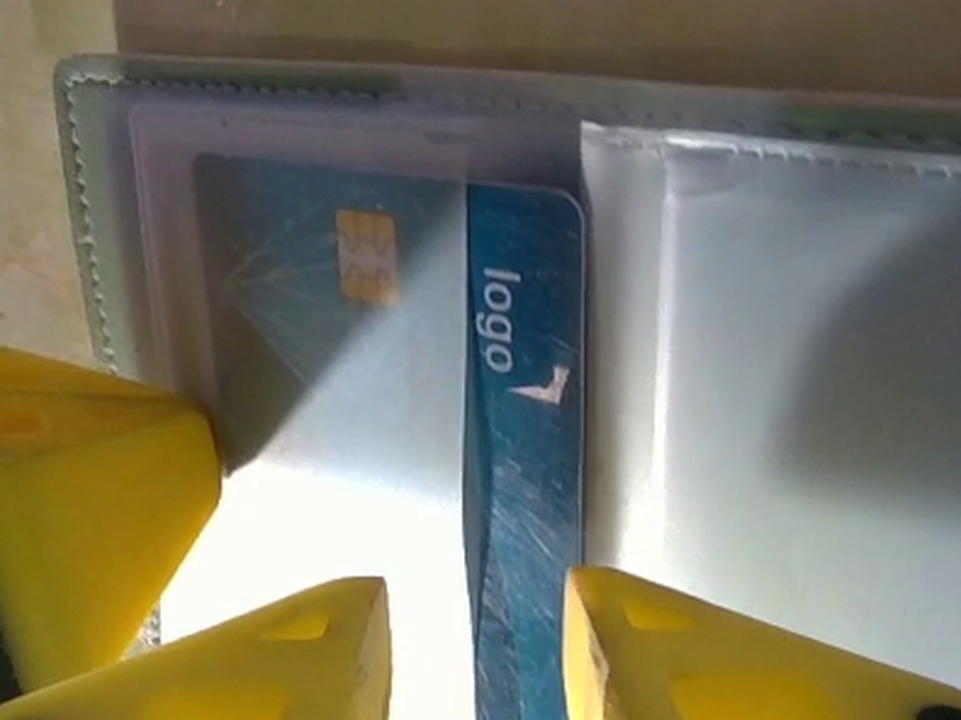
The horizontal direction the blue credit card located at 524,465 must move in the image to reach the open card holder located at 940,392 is right.
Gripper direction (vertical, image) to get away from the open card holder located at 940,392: down.
